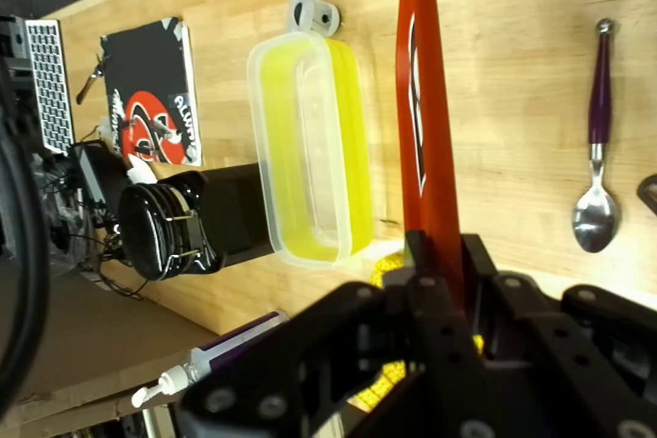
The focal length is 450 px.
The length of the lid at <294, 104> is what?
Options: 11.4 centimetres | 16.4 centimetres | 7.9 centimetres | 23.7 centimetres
23.7 centimetres
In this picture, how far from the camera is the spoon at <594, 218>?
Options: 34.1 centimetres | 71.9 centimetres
34.1 centimetres
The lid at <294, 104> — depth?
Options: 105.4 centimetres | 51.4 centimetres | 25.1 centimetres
51.4 centimetres
